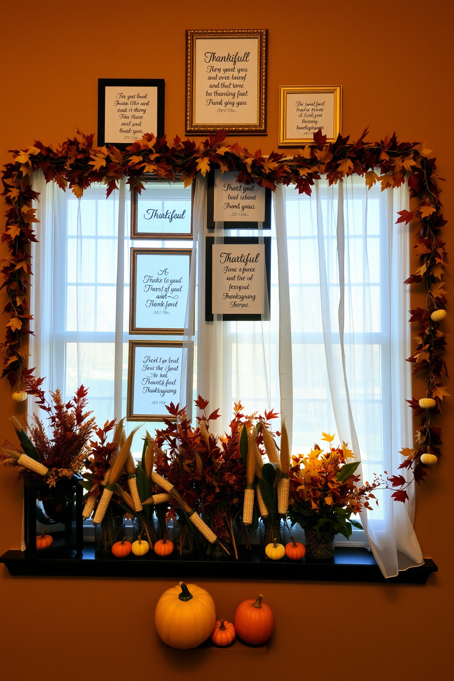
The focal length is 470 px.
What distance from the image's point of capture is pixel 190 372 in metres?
2.11

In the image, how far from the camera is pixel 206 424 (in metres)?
2.02

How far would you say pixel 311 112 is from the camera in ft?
6.97

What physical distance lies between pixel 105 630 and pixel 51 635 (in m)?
0.25

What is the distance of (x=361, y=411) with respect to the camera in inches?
82.3

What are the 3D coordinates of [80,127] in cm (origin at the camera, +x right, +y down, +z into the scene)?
(-68, -99, 218)

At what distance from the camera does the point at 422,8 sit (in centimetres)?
211

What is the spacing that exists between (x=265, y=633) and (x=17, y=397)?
145 centimetres

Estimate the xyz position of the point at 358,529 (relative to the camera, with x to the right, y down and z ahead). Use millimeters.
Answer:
(612, 883, 2178)

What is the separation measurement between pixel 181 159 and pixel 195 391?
3.46 ft

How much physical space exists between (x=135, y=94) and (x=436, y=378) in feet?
6.16

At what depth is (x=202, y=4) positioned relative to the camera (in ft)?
7.06

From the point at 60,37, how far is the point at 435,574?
2.97 meters

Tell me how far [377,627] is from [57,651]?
4.59 feet

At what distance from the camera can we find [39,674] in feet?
6.72

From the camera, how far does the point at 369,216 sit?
2.13 m

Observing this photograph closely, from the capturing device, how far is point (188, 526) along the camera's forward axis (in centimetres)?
200

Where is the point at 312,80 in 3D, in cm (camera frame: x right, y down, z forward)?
(39, -119, 214)
